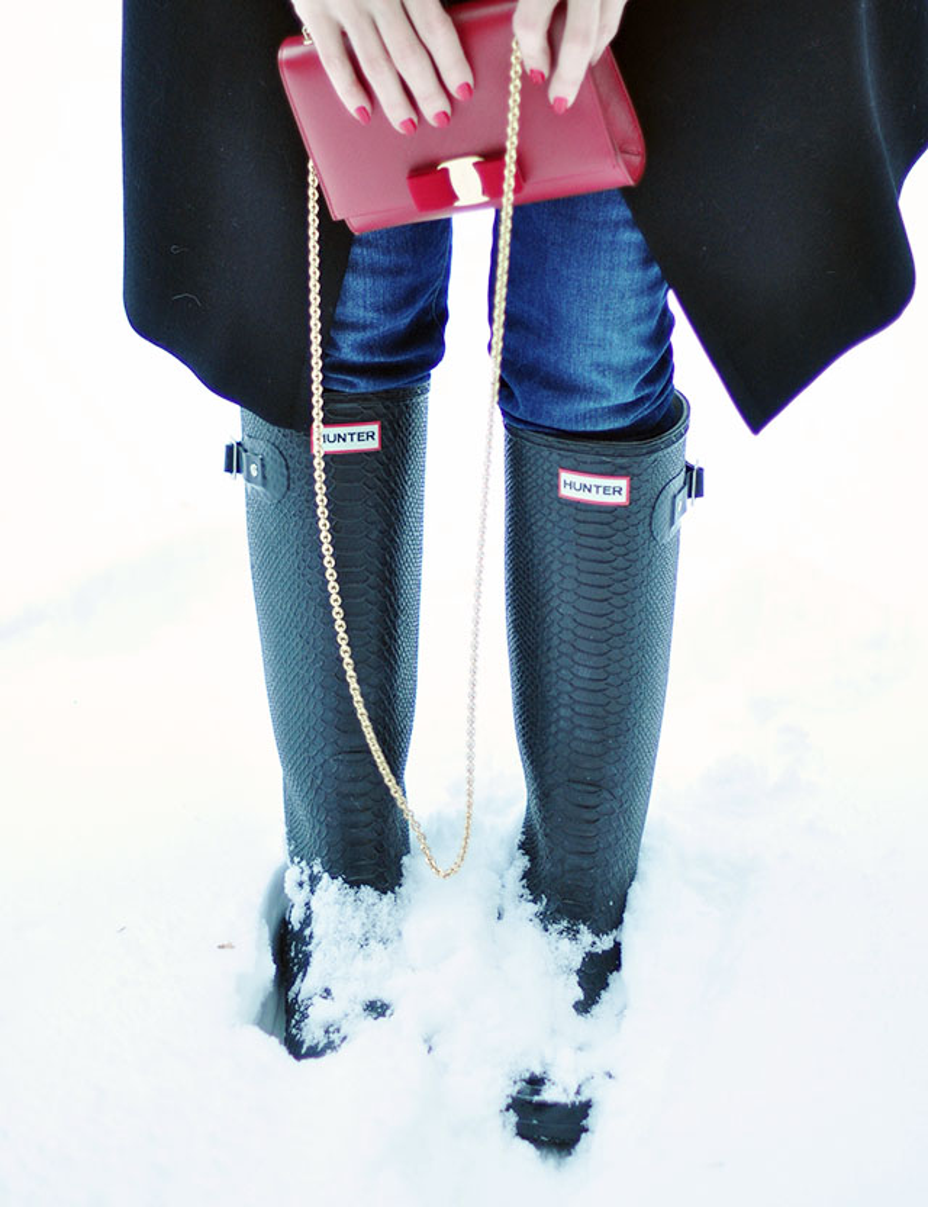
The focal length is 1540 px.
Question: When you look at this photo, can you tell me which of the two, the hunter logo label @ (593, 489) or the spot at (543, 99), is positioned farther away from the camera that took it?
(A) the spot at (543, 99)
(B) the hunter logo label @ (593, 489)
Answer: B

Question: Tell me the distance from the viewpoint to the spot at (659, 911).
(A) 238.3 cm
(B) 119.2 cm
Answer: B

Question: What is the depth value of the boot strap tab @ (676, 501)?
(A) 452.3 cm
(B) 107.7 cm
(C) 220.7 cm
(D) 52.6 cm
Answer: B

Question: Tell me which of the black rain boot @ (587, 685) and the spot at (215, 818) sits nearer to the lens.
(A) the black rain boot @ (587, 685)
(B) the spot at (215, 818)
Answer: A

